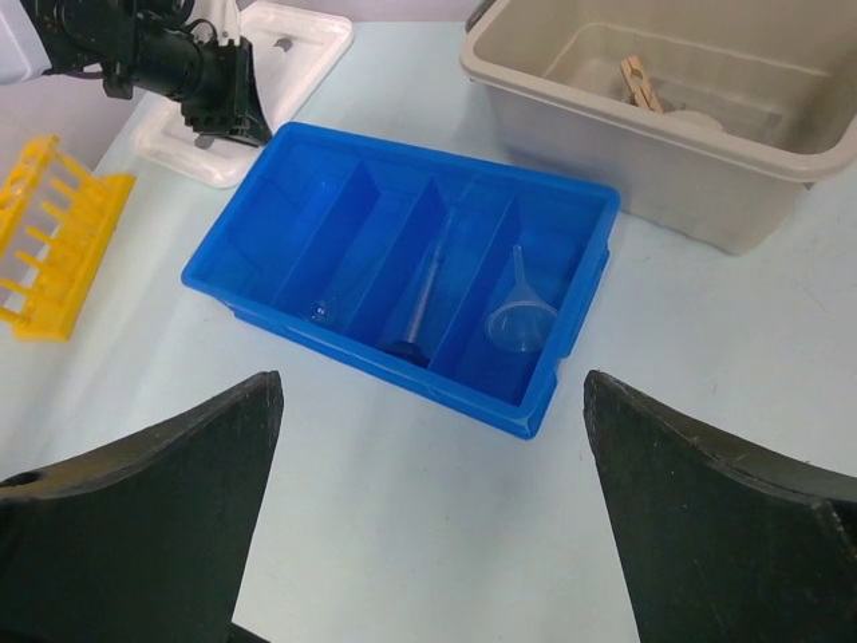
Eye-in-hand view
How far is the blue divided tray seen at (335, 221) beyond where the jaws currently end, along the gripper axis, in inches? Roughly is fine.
The blue divided tray seen at (335, 221): 13 inches.
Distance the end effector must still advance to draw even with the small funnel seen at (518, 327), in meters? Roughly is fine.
Looks like 0.19 meters.
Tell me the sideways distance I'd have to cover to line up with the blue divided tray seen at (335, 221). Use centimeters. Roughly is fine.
From here, 10 centimeters left.
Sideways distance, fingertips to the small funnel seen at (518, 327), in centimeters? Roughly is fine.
Estimate: 7 centimeters right.
